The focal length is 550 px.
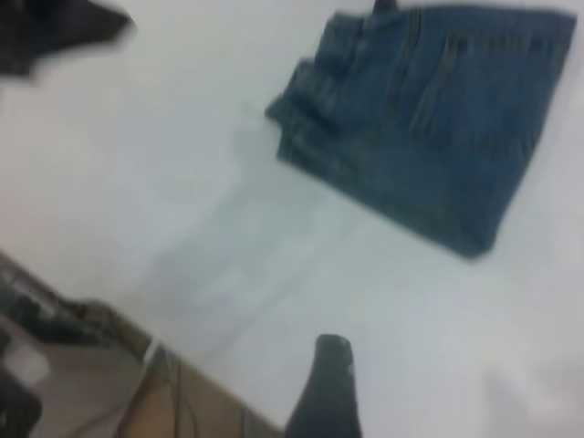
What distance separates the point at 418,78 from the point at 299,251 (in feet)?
0.733

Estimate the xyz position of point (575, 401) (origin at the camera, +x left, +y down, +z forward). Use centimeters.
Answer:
(-25.3, 15.6, 49.1)

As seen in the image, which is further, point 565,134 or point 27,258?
point 27,258

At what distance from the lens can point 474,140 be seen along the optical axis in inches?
21.70

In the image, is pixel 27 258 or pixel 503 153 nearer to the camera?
pixel 503 153

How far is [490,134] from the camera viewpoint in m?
0.547

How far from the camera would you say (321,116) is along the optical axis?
618 millimetres

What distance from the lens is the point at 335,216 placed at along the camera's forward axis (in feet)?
1.990

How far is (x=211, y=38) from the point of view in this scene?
70.9 centimetres

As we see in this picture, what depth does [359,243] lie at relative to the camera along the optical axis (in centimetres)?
59.1

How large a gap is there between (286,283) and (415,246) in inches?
5.73

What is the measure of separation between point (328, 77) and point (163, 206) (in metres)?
0.256

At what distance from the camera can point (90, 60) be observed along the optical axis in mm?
783

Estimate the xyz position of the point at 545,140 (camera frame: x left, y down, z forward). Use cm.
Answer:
(-24.9, -8.0, 54.0)

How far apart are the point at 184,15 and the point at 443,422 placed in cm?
57.6

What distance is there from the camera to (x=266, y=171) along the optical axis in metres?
0.649

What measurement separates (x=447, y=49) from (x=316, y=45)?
0.153 meters

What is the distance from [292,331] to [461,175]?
0.239 meters

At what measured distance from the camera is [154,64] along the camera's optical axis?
29.05 inches

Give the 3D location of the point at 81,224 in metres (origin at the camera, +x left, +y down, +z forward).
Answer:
(0.271, 0.000, 0.737)
